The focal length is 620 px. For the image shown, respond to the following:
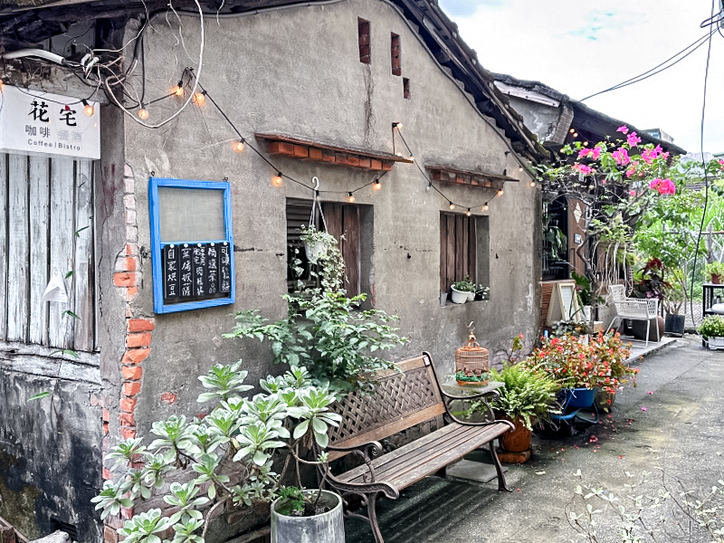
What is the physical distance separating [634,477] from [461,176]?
358cm

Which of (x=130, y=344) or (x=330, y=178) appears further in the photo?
(x=330, y=178)

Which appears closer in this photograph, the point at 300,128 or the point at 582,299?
the point at 300,128

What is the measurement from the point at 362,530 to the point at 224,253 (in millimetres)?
2393

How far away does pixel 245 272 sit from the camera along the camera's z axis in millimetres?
4586

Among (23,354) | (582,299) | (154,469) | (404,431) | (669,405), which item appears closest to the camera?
(154,469)

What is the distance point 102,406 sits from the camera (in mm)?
4068

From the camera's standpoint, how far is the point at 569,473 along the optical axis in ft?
18.8

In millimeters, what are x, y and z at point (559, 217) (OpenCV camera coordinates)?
(3835, -1045, 11757)

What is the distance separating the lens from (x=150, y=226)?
400 centimetres

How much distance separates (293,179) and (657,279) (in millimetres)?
10408

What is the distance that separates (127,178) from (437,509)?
3.50 metres

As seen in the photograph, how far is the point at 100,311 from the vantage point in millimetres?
4045

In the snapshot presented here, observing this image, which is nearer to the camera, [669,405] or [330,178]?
[330,178]

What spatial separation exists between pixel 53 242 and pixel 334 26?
2.92 meters

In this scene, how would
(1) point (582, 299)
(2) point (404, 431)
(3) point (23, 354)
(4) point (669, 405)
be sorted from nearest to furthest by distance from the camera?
(3) point (23, 354)
(2) point (404, 431)
(4) point (669, 405)
(1) point (582, 299)

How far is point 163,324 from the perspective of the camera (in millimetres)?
4086

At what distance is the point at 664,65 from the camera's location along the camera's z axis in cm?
577

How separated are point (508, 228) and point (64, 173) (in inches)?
220

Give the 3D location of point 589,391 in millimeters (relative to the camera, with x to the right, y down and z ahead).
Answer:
(2542, 1337, 6795)

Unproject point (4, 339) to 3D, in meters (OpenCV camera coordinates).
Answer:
(-2.68, 0.51, 4.79)

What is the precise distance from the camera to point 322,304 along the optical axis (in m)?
4.69

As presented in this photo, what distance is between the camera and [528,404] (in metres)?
5.94
